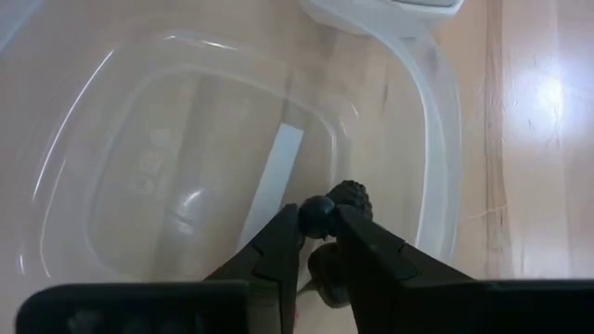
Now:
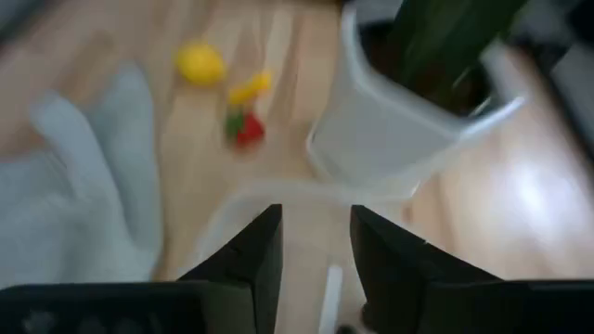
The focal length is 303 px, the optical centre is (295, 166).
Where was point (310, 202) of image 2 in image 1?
[260, 18]
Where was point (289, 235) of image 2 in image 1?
[212, 70]
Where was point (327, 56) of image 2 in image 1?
out of view
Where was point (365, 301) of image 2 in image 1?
[333, 188]
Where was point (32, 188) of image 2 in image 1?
out of view
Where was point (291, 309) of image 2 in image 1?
[202, 192]
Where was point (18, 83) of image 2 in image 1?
out of view
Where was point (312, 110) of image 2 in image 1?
out of view
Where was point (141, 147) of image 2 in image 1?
out of view
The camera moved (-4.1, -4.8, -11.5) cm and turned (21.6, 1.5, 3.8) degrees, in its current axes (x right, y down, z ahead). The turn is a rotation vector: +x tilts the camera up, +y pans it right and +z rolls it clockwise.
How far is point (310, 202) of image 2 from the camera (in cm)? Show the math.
Same point in image 1: (260, 18)
Lens distortion: small
Corrected for the turn = (260, 18) rotated by (-21.6, -1.5, -3.8) degrees = (250, 145)
Disparity in x = 250 - 310 = -60 px
Pixels from centre = 250 - 295 = -45 px
Depth = (focal length * move right - pixels from centre * move ahead) / disparity = (303 * (-4.1) - (-45) * (-11.5)) / (-60) = (-1242.3 - 517.5) / (-60) = -1759.8 / (-60) = 29.3 cm
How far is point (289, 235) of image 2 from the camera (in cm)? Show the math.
Same point in image 1: (212, 70)
Lens distortion: small
Corrected for the turn = (212, 70) rotated by (-21.6, -1.5, -3.8) degrees = (205, 193)
Disparity in x = 205 - 289 = -84 px
Pixels from centre = 205 - 295 = -90 px
Depth = (focal length * move right - pixels from centre * move ahead) / disparity = (303 * (-4.1) - (-90) * (-11.5)) / (-84) = (-1242.3 - 1035) / (-84) = -2277.3 / (-84) = 27.1 cm
